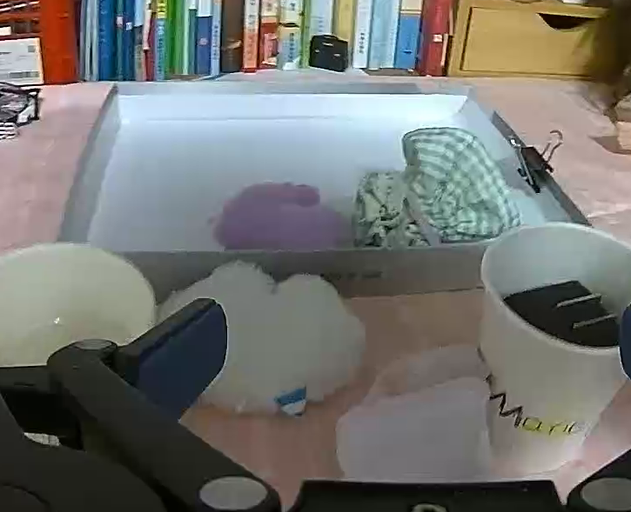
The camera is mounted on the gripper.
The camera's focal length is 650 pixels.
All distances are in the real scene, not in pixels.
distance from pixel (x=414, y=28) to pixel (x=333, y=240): 38.8 cm
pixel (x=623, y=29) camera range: 56.4 cm
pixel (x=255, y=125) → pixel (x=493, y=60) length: 28.3 cm
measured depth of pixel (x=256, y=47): 62.2 cm
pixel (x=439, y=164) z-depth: 35.5 cm
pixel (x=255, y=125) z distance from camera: 50.7 cm
